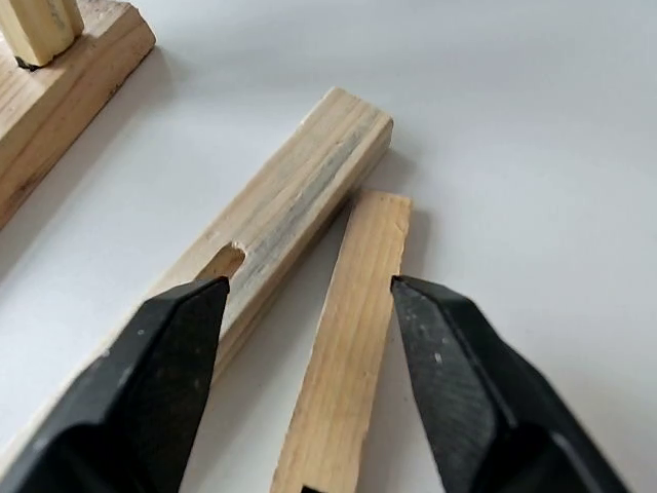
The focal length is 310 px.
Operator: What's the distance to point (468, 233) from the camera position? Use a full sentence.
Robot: Looking through the camera, point (468, 233) is about 14.4 cm away.
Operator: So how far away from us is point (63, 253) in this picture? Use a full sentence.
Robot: The camera is separated from point (63, 253) by 15.5 cm.
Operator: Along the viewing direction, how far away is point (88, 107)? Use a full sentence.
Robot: From the lens, point (88, 107) is about 18.7 cm away.
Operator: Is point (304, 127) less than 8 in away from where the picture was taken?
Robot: Yes.
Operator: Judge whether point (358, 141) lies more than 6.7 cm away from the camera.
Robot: Yes.
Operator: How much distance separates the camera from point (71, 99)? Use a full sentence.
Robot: The distance from the camera to point (71, 99) is 17.7 cm.
